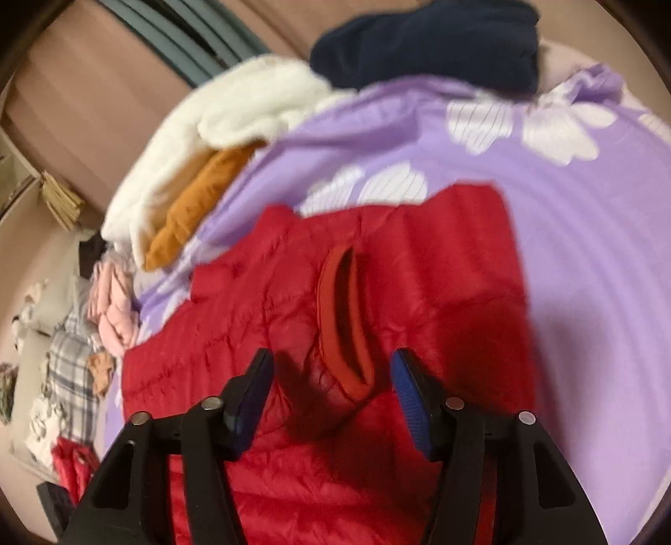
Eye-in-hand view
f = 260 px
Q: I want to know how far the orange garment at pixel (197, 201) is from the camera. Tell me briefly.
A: Roughly 313 millimeters.
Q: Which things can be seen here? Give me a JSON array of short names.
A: ["red quilted garment", "purple floral bedding", "white fluffy garment", "orange-brown garment", "navy garment", "pink garment", "plaid cloth", "curtains", "black gripper fingers"]
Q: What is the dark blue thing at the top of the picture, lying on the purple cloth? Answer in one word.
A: Garment
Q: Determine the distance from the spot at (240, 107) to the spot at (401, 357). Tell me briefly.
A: Around 365 millimeters, point to point.
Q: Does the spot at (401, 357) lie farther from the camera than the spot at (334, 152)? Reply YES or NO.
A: NO
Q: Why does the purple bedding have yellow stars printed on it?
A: The print on the purple bedding is white flowers, not yellow stars.
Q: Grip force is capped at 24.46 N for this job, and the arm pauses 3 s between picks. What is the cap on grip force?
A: 24.46 N
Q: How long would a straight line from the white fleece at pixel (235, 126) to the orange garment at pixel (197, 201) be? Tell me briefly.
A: Somewhere around 117 millimeters.
